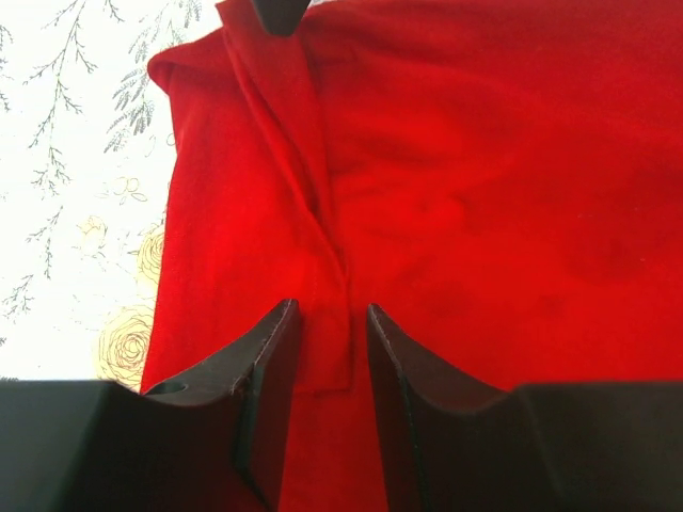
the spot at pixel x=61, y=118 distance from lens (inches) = 8
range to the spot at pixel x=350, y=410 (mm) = 151
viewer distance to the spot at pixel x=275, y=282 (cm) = 16
